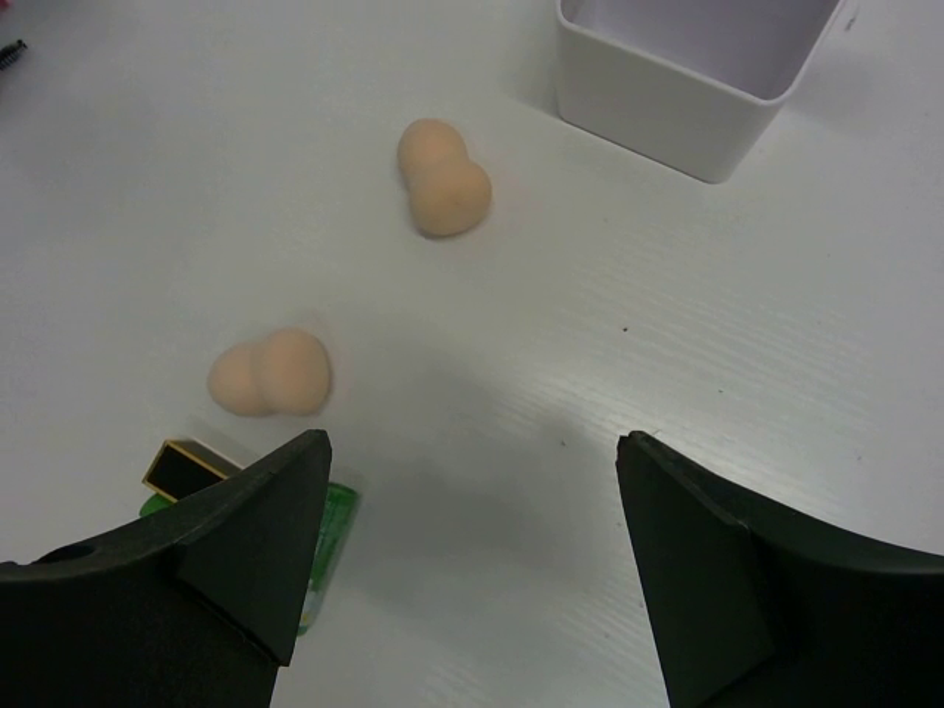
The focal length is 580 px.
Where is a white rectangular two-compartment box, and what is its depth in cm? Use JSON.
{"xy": [676, 80], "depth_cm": 21.7}
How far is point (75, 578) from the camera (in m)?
0.060
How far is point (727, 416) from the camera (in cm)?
26.0
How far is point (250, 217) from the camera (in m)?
0.299
